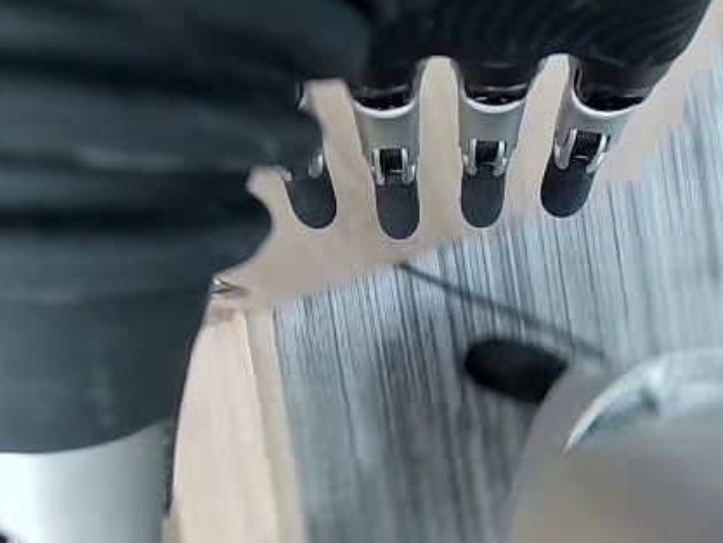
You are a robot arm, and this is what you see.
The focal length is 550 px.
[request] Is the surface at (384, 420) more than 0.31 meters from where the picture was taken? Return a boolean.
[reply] True
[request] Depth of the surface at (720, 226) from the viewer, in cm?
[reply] 56.6 centimeters.
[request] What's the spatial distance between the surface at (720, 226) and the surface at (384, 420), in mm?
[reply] Roughly 408 millimeters.
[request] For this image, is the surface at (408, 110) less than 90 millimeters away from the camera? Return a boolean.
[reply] False
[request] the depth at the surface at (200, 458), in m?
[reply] I'd say 0.575 meters.
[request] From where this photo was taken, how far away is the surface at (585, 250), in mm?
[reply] I'd say 588 millimeters.
